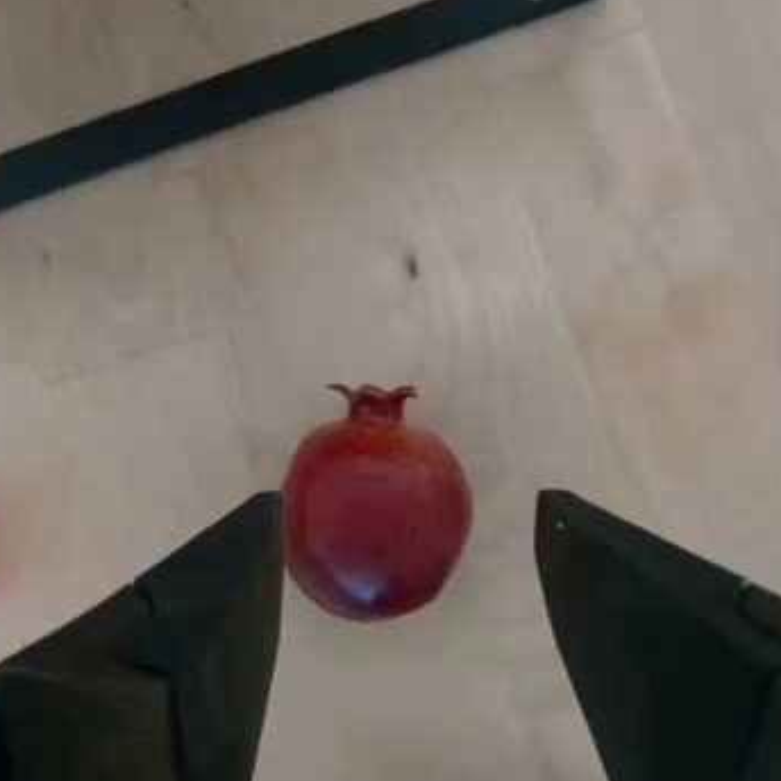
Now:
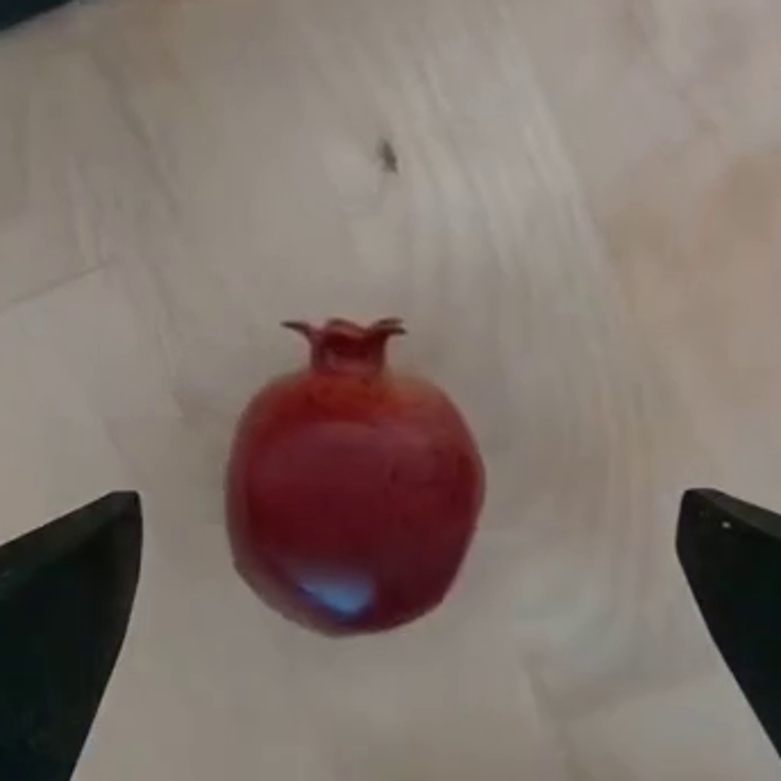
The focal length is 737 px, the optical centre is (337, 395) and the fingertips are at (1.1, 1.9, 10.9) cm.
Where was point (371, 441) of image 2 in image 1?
[389, 473]
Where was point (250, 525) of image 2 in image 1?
[299, 533]
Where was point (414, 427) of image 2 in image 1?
[420, 464]
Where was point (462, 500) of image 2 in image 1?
[454, 519]
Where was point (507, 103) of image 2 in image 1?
[504, 231]
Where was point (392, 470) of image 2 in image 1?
[403, 495]
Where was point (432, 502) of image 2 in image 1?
[431, 519]
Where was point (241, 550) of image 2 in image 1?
[294, 544]
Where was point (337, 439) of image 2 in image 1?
[365, 471]
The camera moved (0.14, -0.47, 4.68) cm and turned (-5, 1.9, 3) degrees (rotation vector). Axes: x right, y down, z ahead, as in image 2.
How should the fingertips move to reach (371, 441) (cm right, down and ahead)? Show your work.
In image 1: (389, 473)
Lens distortion: small
Without the rotation = (389, 473) rotated by (5, -1.9, -3) degrees = (367, 406)
Disparity in y = 406 - 441 = -35 px
Pixels from centre = 406 - 395 = 11 px
Depth = (focal length * move down - pixels from centre * move ahead) / disparity = (737 * (-0.47) - 11 * 4.68) / (-35) = (-346.39 - 51.48) / (-35) = -397.87 / (-35) = 11.4 cm
Right of the camera = (x - centre x) * depth / focal length = (371 - 337) * 11.4 / 737 = 0.5 cm
Down from the camera = (y - centre y) * depth / focal length = (441 - 395) * 11.4 / 737 = 0.7 cm
From the fingertips = (right, down, depth) - fingertips = (0.5, 0.7, 11.4) - (1.1, 1.9, 10.9) = (-0.6, -1.2, 0.5) cm
Between the fingers? maybe
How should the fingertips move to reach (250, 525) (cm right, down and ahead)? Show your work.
In image 1: (299, 533)
Lens distortion: small
Without the rotation = (299, 533) rotated by (5, -1.9, -3) degrees = (281, 470)
Disparity in y = 470 - 525 = -55 px
Pixels from centre = 470 - 395 = 75 px
Depth = (focal length * move down - pixels from centre * move ahead) / disparity = (737 * (-0.47) - 75 * 4.68) / (-55) = (-346.39 - 351) / (-55) = -697.39 / (-55) = 12.7 cm
Right of the camera = (x - centre x) * depth / focal length = (250 - 337) * 12.7 / 737 = -1.5 cm
Down from the camera = (y - centre y) * depth / focal length = (525 - 395) * 12.7 / 737 = 2.2 cm
From the fingertips = (right, down, depth) - fingertips = (-1.5, 2.2, 12.7) - (1.1, 1.9, 10.9) = (-2.6, 0.3, 1.8) cm
Between the fingers? no
